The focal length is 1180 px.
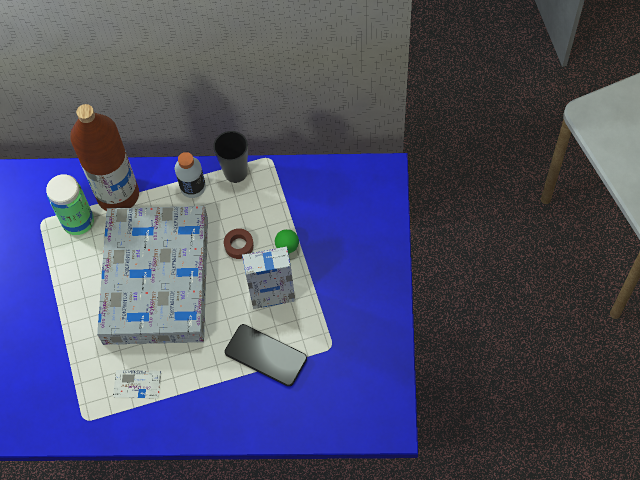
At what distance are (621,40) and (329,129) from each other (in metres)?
1.185

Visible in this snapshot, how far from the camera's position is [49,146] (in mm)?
2860

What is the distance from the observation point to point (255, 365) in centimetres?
220.0

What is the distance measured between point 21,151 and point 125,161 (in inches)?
28.89

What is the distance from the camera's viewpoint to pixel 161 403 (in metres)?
2.184

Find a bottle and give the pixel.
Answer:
[190,175]

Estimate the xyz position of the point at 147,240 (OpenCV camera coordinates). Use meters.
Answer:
(-0.333, 0.001, 2.271)

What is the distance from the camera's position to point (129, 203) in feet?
7.708

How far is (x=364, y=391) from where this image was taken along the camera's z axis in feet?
7.153

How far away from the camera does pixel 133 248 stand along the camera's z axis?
7.431ft

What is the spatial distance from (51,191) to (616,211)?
5.530 feet

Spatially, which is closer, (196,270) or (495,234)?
(196,270)

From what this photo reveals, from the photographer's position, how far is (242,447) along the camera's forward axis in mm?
2141

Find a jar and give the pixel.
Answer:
(70, 204)

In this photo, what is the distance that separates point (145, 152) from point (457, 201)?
91.5 centimetres

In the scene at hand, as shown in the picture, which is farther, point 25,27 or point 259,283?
point 25,27

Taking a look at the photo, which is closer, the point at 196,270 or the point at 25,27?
the point at 196,270

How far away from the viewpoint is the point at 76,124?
2139 millimetres

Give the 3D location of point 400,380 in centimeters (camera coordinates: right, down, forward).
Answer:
(15.0, 26.1, 218.7)
